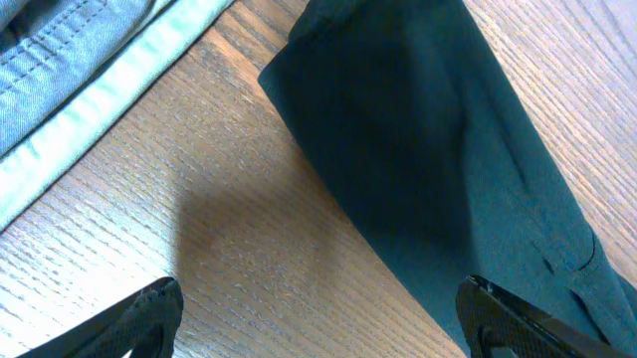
### quick one: wrist camera frame, up or down for the fingers to point at the black fabric at <383, 81>
Options: up | down
up

### In the direction the gripper is pointing, how far off is the black fabric at <383, 81>?
Options: 10.7 centimeters | 1.4 centimeters | 2.8 centimeters | 5.5 centimeters
10.7 centimeters

### How far to the left or right of where the gripper is pointing is the black fabric at <383, 81>?
Options: right: 3.4 centimeters | left: 3.4 centimeters
right: 3.4 centimeters

